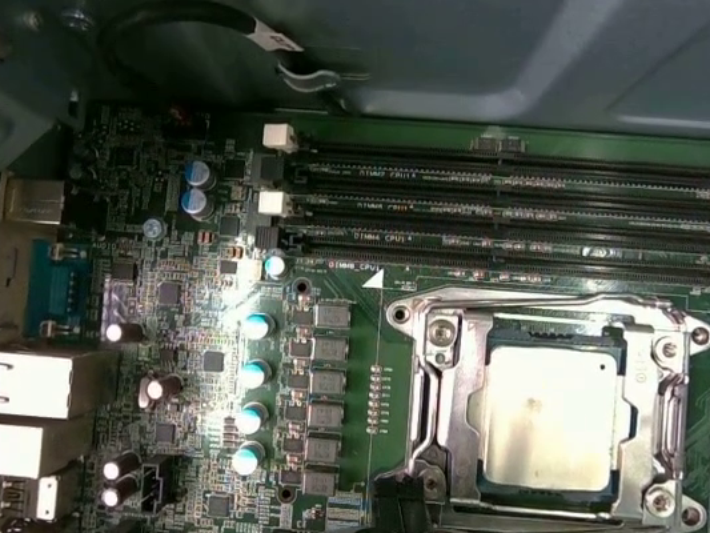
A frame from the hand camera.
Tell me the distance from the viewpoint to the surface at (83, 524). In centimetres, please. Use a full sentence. In camera coordinates, the surface at (83, 524) has a depth of 16.5 cm.
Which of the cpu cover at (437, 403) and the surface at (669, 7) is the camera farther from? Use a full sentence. As for the cpu cover at (437, 403) and the surface at (669, 7), the farther away is the cpu cover at (437, 403).
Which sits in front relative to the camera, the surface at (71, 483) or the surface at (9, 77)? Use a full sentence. Measured from the camera, the closer of the surface at (71, 483) and the surface at (9, 77) is the surface at (9, 77).
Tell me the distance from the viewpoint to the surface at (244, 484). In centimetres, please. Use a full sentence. Measured from the camera, the surface at (244, 484) is 16.5 cm away.
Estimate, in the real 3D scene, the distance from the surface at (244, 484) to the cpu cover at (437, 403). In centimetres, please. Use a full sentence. The distance of the surface at (244, 484) from the cpu cover at (437, 403) is about 6.7 cm.
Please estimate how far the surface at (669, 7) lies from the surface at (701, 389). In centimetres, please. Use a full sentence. Going straight from the surface at (669, 7) to the surface at (701, 389) covers 11.6 cm.
